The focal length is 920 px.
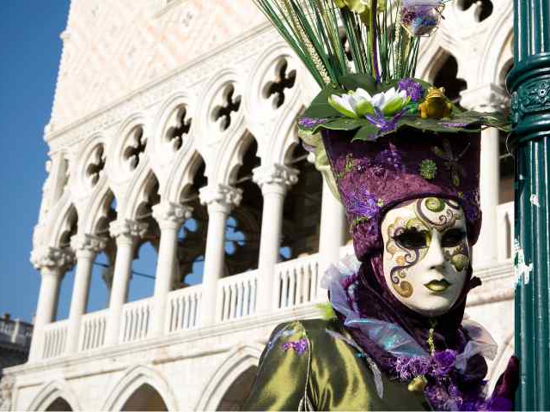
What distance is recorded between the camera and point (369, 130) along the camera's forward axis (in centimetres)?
223

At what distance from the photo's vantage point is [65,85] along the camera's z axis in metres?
14.2

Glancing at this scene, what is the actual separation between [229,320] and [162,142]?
3127 millimetres

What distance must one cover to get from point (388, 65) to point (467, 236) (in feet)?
1.77

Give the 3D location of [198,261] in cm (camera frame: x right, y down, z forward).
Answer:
(-125, 91, 1519)

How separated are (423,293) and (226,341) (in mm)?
7443

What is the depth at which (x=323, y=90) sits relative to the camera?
8.01ft

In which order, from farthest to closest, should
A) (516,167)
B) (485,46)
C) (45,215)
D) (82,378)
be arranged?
(45,215), (82,378), (485,46), (516,167)

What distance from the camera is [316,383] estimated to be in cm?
216

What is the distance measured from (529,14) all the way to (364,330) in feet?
2.76

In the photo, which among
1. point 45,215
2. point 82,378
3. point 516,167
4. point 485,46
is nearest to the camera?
point 516,167

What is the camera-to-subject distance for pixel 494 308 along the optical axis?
282 inches

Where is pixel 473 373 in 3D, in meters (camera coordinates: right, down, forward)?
(0.49, 0.41, 2.27)

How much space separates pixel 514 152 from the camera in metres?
2.14

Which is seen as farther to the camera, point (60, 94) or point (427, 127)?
point (60, 94)

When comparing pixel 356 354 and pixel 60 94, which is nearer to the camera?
pixel 356 354

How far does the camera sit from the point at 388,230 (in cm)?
233

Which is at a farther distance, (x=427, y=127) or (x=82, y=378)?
(x=82, y=378)

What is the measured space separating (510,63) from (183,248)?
813 cm

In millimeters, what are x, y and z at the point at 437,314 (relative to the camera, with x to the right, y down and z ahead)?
(401, 267, 2279)

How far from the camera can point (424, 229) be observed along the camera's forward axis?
2292 mm

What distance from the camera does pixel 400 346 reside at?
2.20 m

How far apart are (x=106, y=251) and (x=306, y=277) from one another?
712 cm
